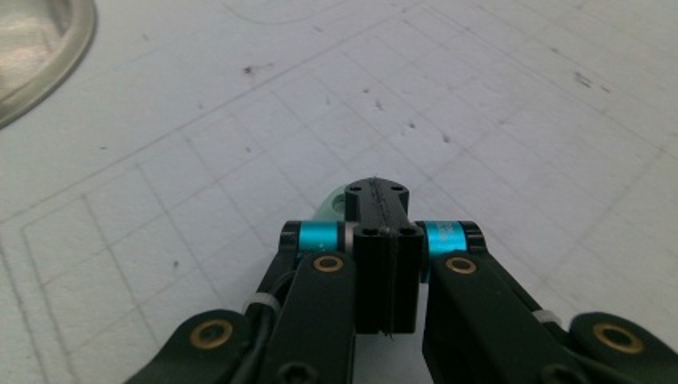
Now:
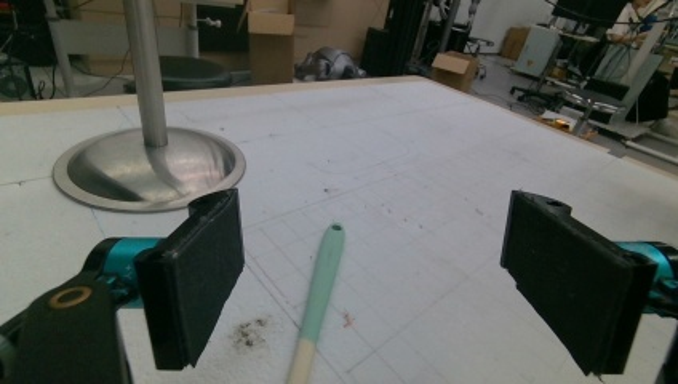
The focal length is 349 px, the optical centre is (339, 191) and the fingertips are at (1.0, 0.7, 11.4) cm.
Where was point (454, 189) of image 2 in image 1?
[530, 30]
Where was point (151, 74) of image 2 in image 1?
out of view
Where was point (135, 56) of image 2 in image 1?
out of view
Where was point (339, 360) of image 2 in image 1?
out of view
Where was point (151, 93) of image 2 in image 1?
out of view
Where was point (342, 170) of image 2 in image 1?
[292, 14]
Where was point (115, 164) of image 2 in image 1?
out of view
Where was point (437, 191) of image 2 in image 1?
[490, 40]
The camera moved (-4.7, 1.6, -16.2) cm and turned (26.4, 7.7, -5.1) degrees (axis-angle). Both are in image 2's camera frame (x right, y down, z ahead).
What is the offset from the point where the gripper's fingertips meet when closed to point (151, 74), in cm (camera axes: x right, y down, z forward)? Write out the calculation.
Match in image 1: out of view, so can't triangulate
Depth by eye ≈ 26.3 cm
Right of the camera ≈ -14.3 cm
Down from the camera ≈ -9.0 cm
Offset = (right, down, depth) − fingertips = (-14.3, -9.0, 26.3) − (1.0, 0.7, 11.4) = (-15.3, -9.7, 14.9) cm
Would the fingertips close on that exact spot? no
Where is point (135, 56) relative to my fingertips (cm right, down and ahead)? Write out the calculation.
Match in image 1: out of view, so can't triangulate
Depth by eye ≈ 25.5 cm
Right of the camera ≈ -15.1 cm
Down from the camera ≈ -10.0 cm
Offset = (right, down, depth) − fingertips = (-15.1, -10.0, 25.5) − (1.0, 0.7, 11.4) = (-16.1, -10.7, 14.1) cm
Would the fingertips close on that exact spot? no
